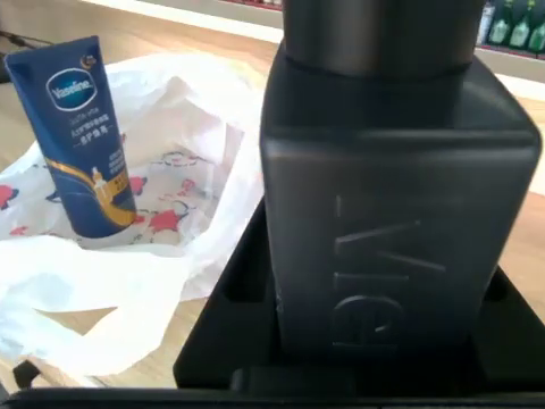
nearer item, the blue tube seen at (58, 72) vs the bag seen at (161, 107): the blue tube
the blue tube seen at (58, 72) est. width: 63mm
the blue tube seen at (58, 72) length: 164mm
